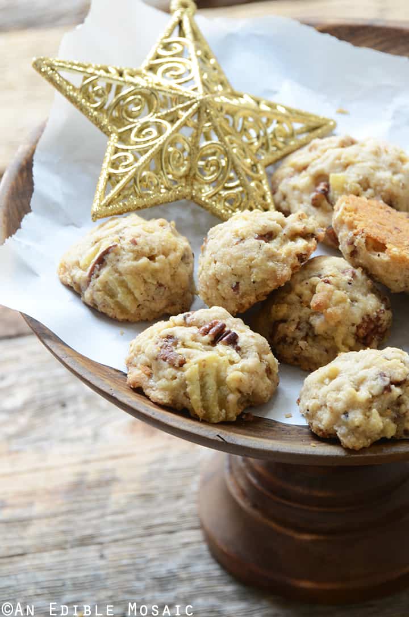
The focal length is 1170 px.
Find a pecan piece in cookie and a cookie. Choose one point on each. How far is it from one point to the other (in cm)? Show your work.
Pecan piece in cookie: at (220, 334), depth ≈ 39.6 cm
Cookie: at (204, 364), depth ≈ 38.7 cm
Difference across the image ≈ 1.1 cm
Depth difference = 39.6 − 38.7 = 0.9 cm
Straight-line distance = √(difference across the image² + depth difference²) = √(1.1² + 0.9²) = 1.4 cm
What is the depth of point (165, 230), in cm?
43.4
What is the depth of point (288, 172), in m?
0.477
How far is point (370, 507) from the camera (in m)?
0.493
